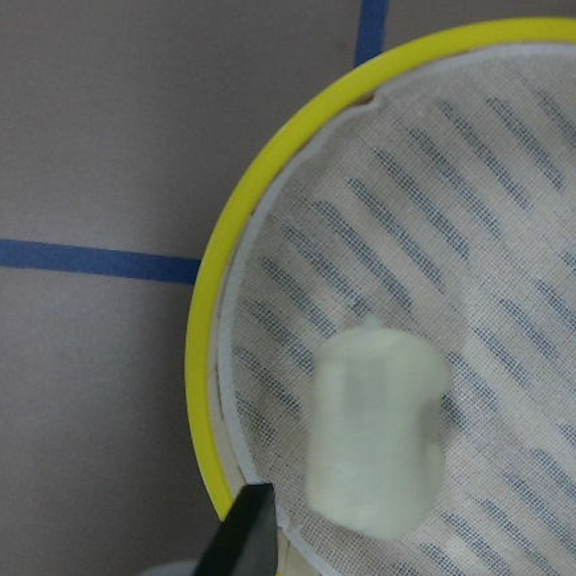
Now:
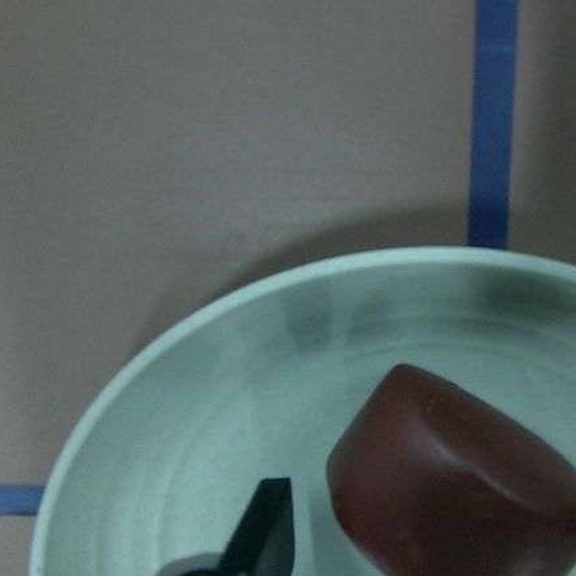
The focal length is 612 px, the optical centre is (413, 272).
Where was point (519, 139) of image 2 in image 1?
out of view
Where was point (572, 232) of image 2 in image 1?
out of view
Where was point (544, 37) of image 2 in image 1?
out of view
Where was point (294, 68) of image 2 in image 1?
out of view
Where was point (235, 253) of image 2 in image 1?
out of view
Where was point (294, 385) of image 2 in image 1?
out of view
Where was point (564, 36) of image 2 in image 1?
out of view
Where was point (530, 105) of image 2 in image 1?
out of view
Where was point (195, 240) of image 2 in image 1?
out of view
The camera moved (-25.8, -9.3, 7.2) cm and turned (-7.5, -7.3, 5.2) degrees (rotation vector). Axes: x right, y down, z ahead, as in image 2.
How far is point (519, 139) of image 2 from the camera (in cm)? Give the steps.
In image 1: out of view, so can't triangulate
Estimated depth ~ 14.7 cm
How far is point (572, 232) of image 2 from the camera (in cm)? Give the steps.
In image 1: out of view, so can't triangulate
Estimated depth ~ 15.2 cm
